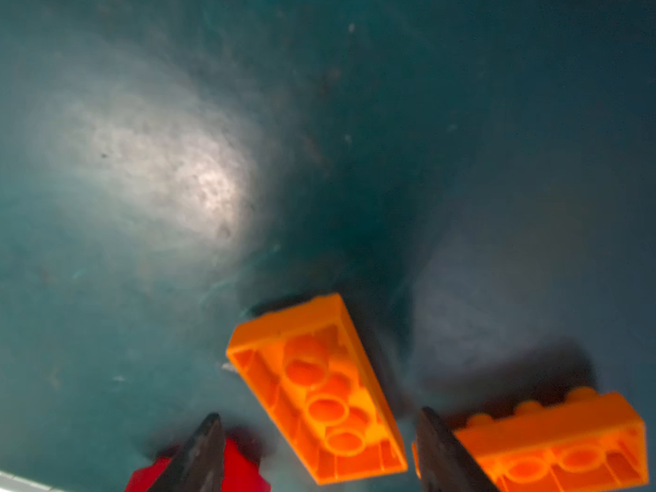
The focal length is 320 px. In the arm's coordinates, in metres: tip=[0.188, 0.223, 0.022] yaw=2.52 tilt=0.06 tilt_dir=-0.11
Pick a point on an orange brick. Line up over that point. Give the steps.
Orange brick: pixel (297, 355)
Going straight down, the gripper lands at: (312, 421)
Error right in the picture ≈ -0.004 m
Error up in the picture ≈ 0.028 m
Picture right, in the arm's axes = (cos(yaw), sin(yaw)) = (cos(2.52), sin(2.52)) = (-0.813, 0.582)
Picture up, in the arm's axes = (-sin(yaw), cos(yaw)) = (-0.582, -0.813)
Move = error right × picture right + error up × picture up = -0.004 × (-0.813, 0.582) + 0.028 × (-0.582, -0.813) = (-0.013, -0.025) m
Target = tip + move = (0.188, 0.223) + (-0.013, -0.025) = (0.175, 0.198) m
Distance to move = √((-0.013)² + (-0.025)²) = 0.028 m
Lined up already (within 0.02 m)? 0.028 ≥ 0.02, so no
